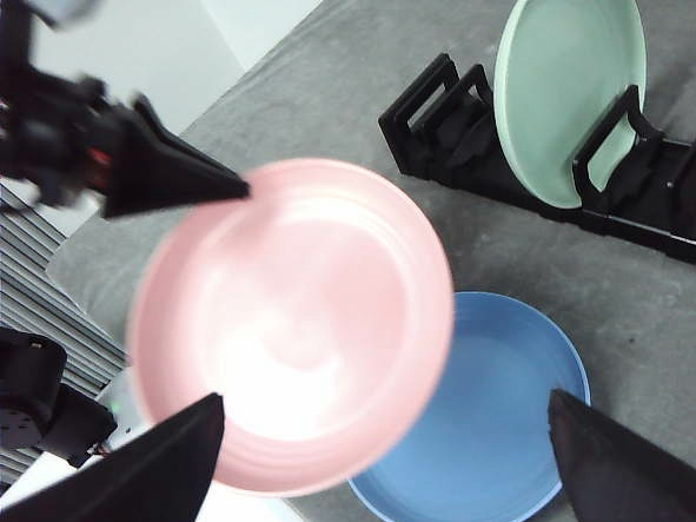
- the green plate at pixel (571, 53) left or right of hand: right
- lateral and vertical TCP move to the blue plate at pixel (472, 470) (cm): right 6.3; down 19.9
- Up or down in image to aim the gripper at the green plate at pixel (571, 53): up
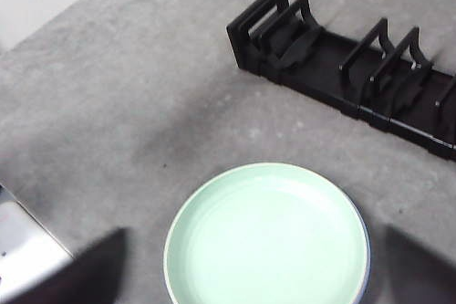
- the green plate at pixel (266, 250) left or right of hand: right
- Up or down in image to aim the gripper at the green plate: down
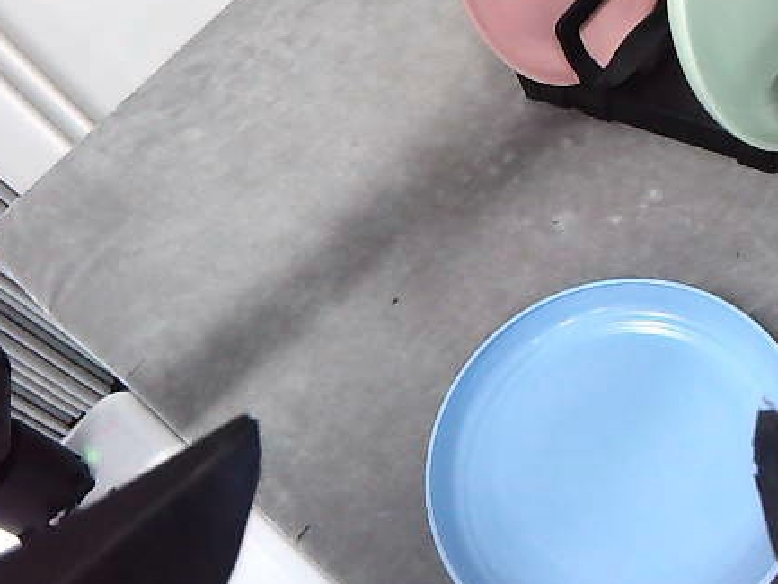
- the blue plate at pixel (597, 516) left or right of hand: right
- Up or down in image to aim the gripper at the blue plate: down
